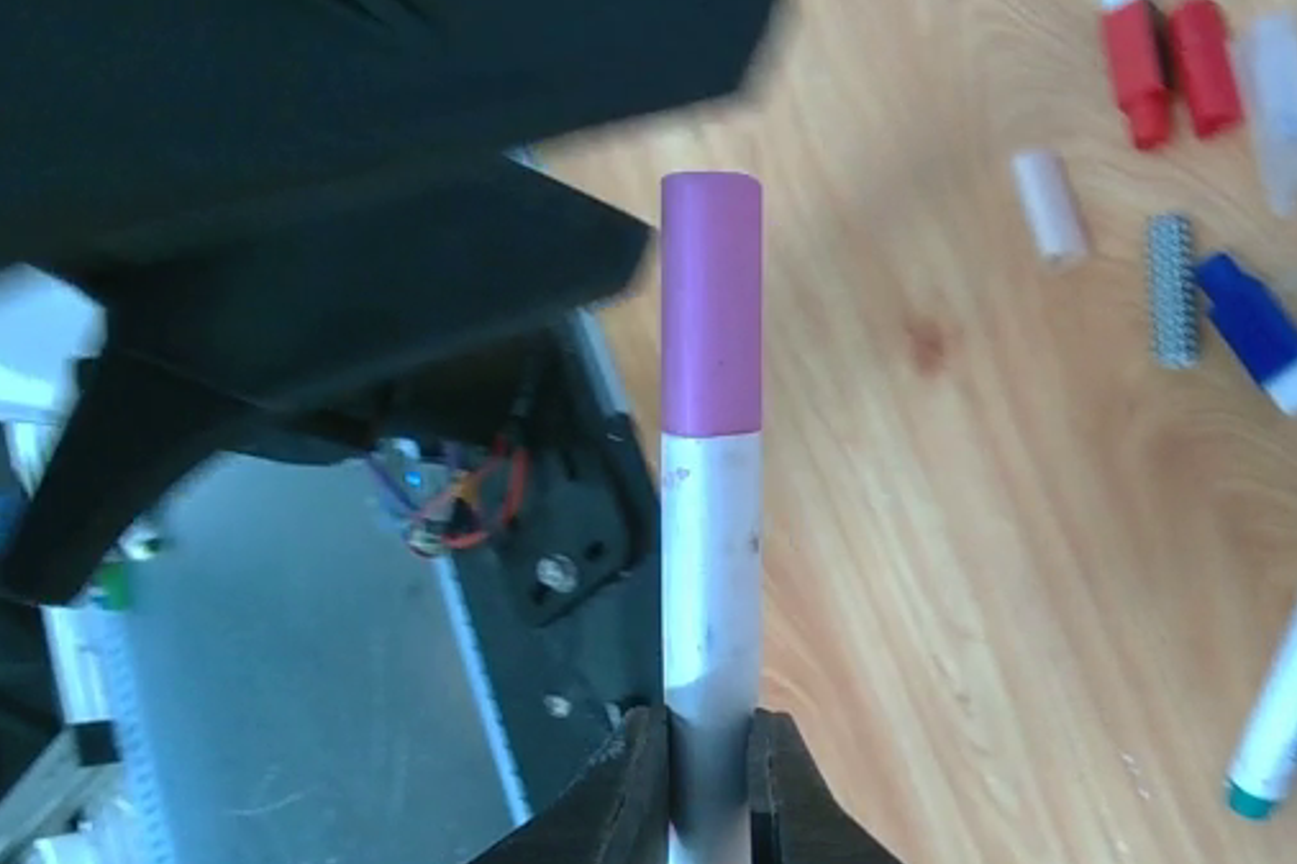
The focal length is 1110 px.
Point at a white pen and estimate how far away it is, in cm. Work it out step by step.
Pixel: (708, 596)
Edge pixels: (662, 631), (760, 631)
Size in pixels = 760 - 662 = 98 px
Physical size ≈ 1.2 cm
Depth = focal length * physical size / size in pixels = 1110 * 1.2 / 98 = 13.6 cm
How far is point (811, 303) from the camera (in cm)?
34.4
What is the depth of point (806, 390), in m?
0.346
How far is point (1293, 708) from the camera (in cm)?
24.8
